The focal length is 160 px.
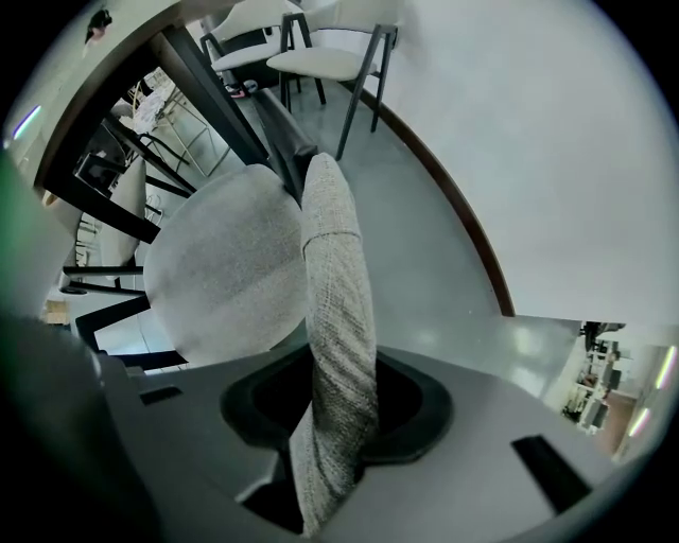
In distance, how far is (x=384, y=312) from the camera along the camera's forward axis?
2.283 ft

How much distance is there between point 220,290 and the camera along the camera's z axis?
23.9cm

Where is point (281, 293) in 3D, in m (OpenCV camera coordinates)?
(-0.095, 0.041, 0.248)

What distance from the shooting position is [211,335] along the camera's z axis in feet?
0.75

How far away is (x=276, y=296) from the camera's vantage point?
0.811 feet

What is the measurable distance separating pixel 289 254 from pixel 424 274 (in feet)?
2.23

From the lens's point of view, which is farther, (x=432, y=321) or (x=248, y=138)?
(x=432, y=321)

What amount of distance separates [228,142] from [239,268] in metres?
0.28

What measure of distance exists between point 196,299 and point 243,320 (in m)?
0.10

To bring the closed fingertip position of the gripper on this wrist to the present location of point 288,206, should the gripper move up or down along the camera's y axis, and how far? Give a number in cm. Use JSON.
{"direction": "up", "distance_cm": 15.6}

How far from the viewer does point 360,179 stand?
0.76m

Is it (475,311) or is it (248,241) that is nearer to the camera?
(248,241)

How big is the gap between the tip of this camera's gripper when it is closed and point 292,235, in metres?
0.19

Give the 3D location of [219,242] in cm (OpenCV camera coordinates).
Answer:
(-21.1, -4.4, 23.9)

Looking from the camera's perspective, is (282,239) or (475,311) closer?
(282,239)

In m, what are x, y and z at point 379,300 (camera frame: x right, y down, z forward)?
(0.174, 0.147, 0.700)

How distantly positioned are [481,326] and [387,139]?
4.012ft

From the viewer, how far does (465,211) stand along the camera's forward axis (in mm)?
706

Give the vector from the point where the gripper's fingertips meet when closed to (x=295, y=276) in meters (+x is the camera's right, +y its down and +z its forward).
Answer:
(-0.065, -0.040, 0.143)

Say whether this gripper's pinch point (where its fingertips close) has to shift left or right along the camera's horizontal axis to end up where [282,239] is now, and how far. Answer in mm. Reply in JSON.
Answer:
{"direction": "left", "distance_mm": 87}

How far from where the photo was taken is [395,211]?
745mm

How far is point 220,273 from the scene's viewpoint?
24.0 centimetres

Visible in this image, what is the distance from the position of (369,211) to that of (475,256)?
655mm

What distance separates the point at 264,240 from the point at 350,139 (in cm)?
89.7

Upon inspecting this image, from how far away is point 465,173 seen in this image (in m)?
0.59
